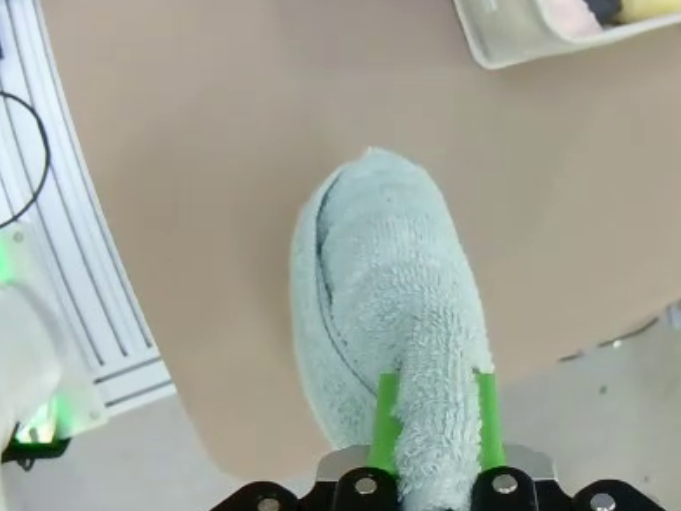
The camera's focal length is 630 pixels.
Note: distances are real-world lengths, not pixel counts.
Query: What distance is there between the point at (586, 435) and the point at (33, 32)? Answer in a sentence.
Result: The vector from the point at (586, 435) to the point at (33, 32) has a length of 172.1 cm.
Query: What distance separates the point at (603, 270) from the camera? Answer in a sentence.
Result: The camera sees the point at (603, 270) at a depth of 59.8 cm.
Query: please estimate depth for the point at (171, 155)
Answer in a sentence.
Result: The distance from the camera to the point at (171, 155) is 50.2 cm.
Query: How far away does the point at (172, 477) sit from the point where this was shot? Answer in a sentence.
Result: The distance from the camera to the point at (172, 477) is 147.5 cm.
